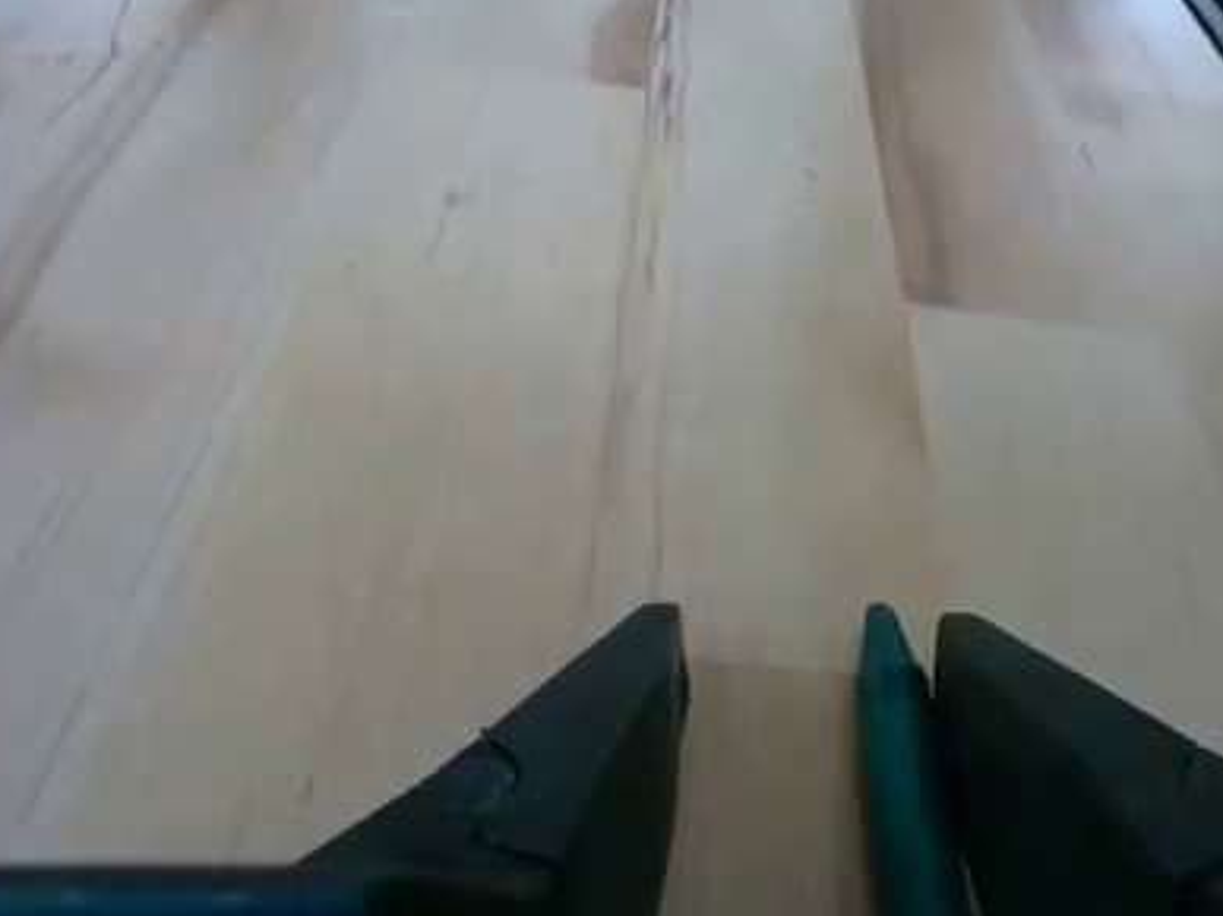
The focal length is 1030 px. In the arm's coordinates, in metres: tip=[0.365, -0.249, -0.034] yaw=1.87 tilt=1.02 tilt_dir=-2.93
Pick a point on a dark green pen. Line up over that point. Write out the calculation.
Dark green pen: pixel (892, 816)
Going straight down, the gripper lands at: (804, 701)
Error right in the picture ≈ 0.005 m
Error up in the picture ≈ -0.016 m
Picture right, in the arm's axes = (cos(yaw), sin(yaw)) = (cos(1.87), sin(1.87)) = (-0.295, 0.956)
Picture up, in the arm's axes = (-sin(yaw), cos(yaw)) = (-0.956, -0.295)
Move = error right × picture right + error up × picture up = 0.005 × (-0.295, 0.956) + (-0.016) × (-0.956, -0.295) = (0.014, 0.009) m
New position = tip + move = (0.365, -0.249) + (0.014, 0.009) = (0.379, -0.240) m
Distance to move = √(0.014² + 0.009²) = 0.017 m
Lined up already (within 0.02 m)? 0.017 < 0.02, so yes
